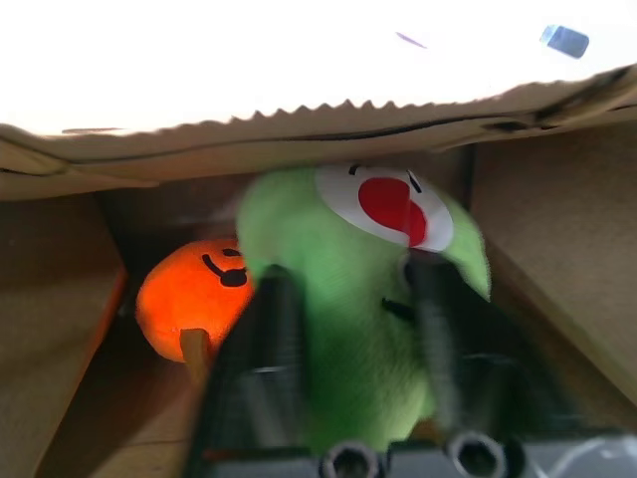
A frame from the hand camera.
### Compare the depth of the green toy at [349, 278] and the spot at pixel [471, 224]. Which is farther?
It's the spot at pixel [471, 224].

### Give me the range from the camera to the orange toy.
Maybe 6.2 in.

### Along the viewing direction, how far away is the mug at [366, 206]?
I can't tell, because I don't see any mug.

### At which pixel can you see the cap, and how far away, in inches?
This photo doesn't show any cap.

